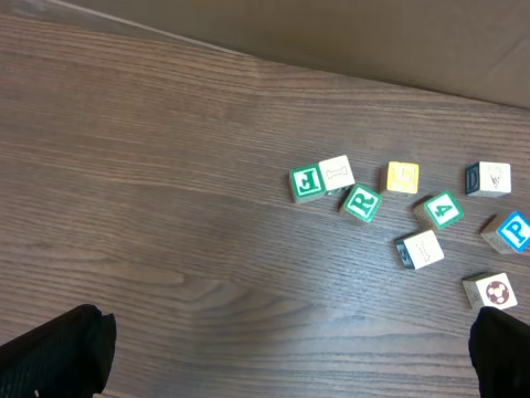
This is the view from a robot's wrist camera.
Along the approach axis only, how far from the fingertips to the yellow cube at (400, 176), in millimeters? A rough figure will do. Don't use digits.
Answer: Two hundred fifty-nine millimetres
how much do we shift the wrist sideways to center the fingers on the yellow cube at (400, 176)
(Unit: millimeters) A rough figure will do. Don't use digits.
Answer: Right: one hundred twenty millimetres
